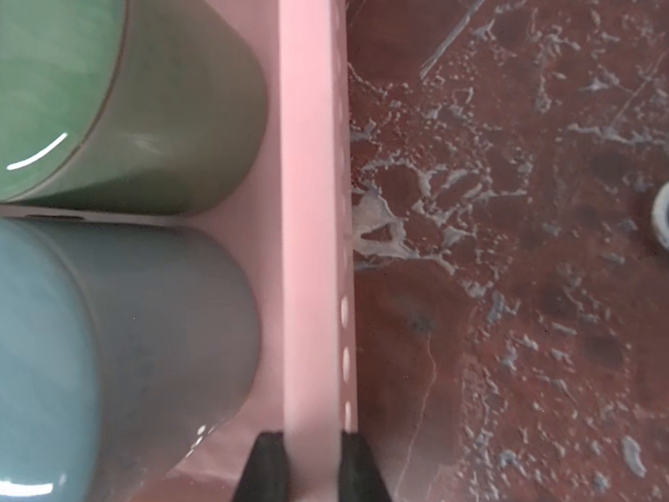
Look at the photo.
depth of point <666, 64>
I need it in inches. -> 6 in
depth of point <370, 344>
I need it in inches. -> 7 in
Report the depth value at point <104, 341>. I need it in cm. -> 10 cm
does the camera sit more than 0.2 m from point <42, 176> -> no
